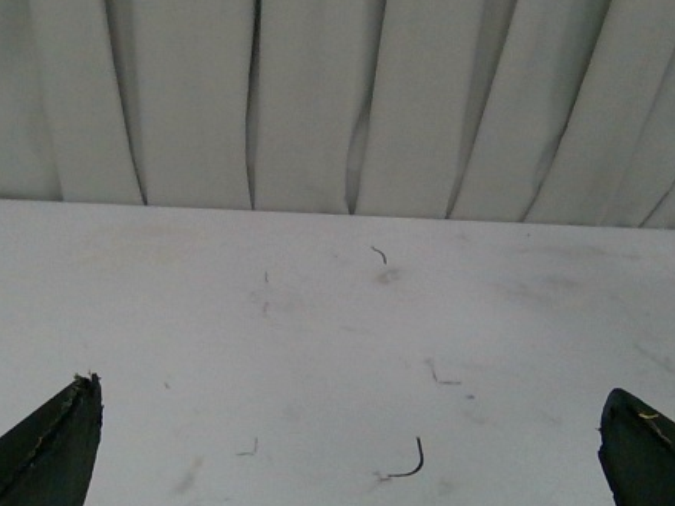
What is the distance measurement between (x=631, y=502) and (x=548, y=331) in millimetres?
487

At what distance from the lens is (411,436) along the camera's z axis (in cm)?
43.9

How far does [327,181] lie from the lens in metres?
0.68

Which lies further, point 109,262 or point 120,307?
point 109,262

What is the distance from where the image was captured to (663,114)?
25.08 inches

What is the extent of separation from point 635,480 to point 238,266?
53.5 cm

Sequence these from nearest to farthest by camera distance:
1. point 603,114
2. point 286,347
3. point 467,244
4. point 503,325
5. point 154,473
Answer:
point 154,473, point 286,347, point 503,325, point 603,114, point 467,244

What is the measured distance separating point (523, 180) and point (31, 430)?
26.08 inches

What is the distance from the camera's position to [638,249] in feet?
2.30

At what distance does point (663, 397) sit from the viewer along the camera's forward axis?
1.638 ft

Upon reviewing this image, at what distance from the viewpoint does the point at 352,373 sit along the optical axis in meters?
0.49

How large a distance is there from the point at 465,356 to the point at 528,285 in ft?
0.46

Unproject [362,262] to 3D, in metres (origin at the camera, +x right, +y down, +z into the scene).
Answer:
(0.025, 0.010, 0.631)

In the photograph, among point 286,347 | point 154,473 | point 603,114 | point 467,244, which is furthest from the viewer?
point 467,244

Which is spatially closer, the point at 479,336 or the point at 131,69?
the point at 479,336

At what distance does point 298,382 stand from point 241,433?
68 millimetres

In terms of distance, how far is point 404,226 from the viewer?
2.315ft

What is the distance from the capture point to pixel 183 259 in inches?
23.98

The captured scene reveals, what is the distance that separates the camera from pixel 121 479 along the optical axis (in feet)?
1.26

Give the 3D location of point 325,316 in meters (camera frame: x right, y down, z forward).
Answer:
(-0.011, 0.057, 0.552)

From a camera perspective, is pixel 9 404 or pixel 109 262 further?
pixel 109 262

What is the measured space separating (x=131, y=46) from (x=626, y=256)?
56.2cm

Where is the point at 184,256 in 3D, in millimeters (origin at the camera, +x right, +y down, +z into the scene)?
(-156, 4, 615)
